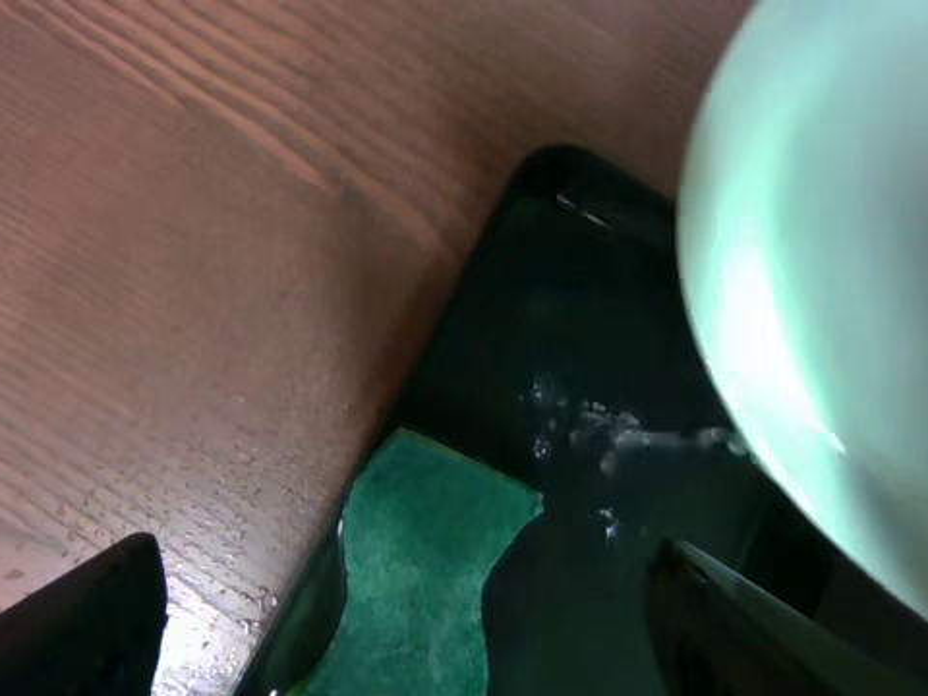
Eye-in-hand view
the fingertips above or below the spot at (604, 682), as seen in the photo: above
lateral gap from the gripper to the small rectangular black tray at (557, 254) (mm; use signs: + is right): 69
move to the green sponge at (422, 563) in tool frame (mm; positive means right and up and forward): [7, -102, 104]
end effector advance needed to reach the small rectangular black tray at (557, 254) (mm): 203
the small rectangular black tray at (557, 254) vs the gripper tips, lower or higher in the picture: higher
